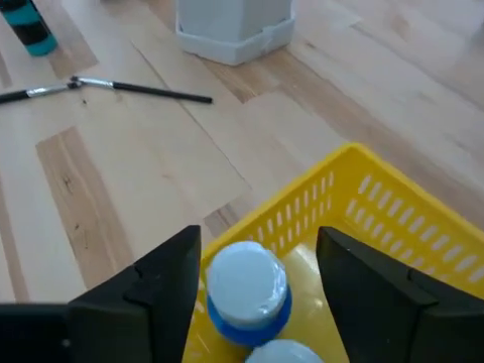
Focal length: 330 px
Input: Check whether the end effector's approach axis comes within 4 centimetres of the yellow basket at pixel <411, 218>. Reply YES or NO.
Output: NO.
Input: Aligning with the bottle at pixel <247, 287>. Lateral correction? Vertical correction? Answer in a sentence.
Output: Getting the TCP in line with the bottle at pixel <247, 287> takes 0.4 centimetres left and 1.6 centimetres down.
Input: Tell me how far into the scene the yellow basket at pixel <411, 218> sits, measured from the camera. Answer in a sentence.
Output: Measured from the camera, the yellow basket at pixel <411, 218> is 17.8 centimetres away.
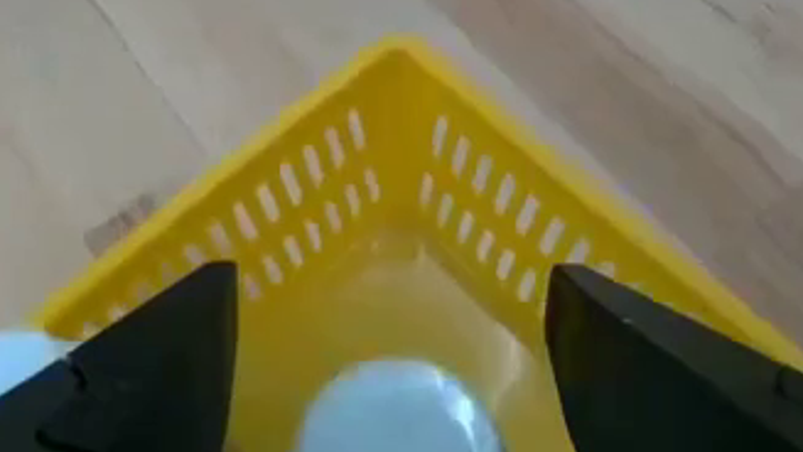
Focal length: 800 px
Input: Check whether the end effector's approach axis comes within 3 centimetres of the yellow basket at pixel <345, 168>. Reply YES or NO.
Output: YES.
Input: Tell me how far into the scene the yellow basket at pixel <345, 168> sits, measured from the camera. Answer in a sentence.
Output: Measured from the camera, the yellow basket at pixel <345, 168> is 19.8 centimetres away.
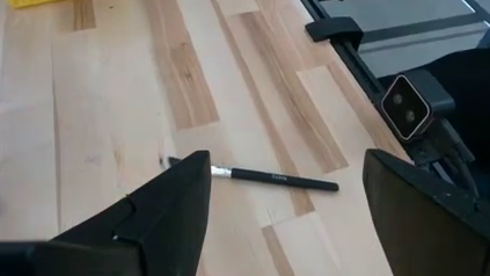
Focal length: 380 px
Input: Check whether the end effector's approach axis comes within 5 centimetres of the paintbrush at pixel <280, 179>. Reply YES or NO.
Output: NO.
Input: Tell me how far into the scene the paintbrush at pixel <280, 179> sits, measured from the camera. Answer in a sentence.
Output: Measured from the camera, the paintbrush at pixel <280, 179> is 29.1 centimetres away.
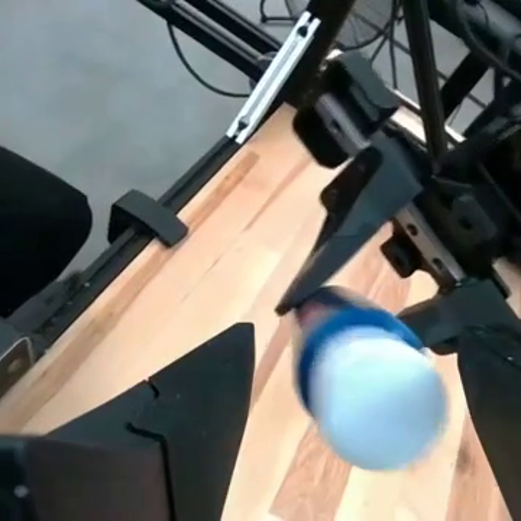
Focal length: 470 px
Input: Tell me how far into the scene the cap at pixel <356, 379> sits, measured from the camera. Answer in a sentence.
Output: Measured from the camera, the cap at pixel <356, 379> is 9.3 centimetres away.
